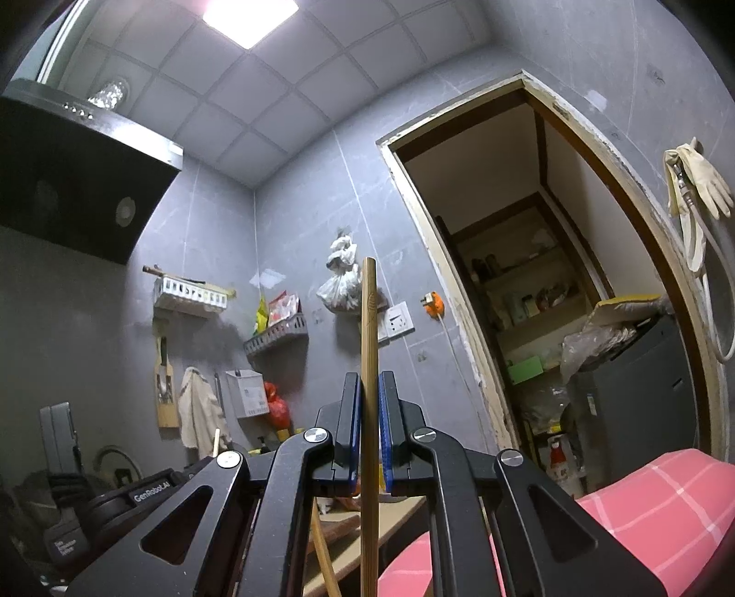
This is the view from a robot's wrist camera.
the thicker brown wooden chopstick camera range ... 0.139 metres
